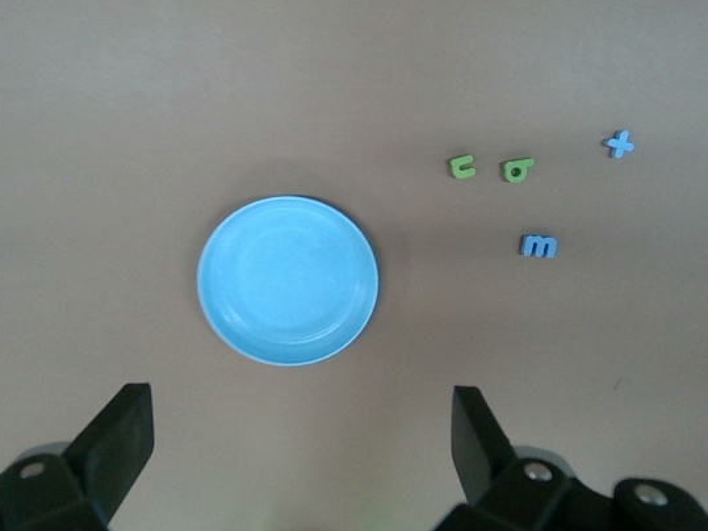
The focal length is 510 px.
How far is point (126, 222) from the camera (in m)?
0.571
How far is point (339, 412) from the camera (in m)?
0.634
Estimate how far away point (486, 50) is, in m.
0.537
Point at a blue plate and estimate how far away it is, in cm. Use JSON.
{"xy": [287, 266], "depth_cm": 58.3}
